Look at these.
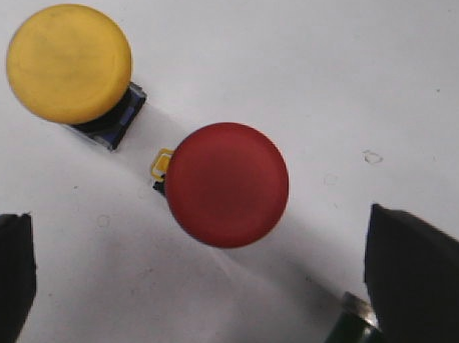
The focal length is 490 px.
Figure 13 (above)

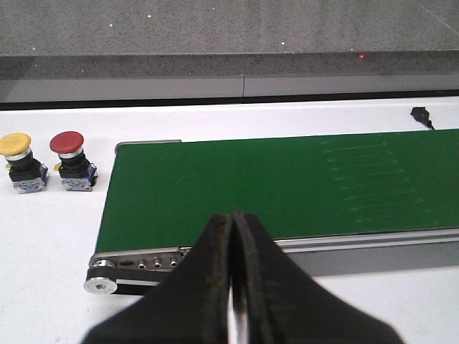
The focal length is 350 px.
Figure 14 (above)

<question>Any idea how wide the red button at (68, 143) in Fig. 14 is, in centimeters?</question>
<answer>The red button at (68, 143) in Fig. 14: about 3.9cm.</answer>
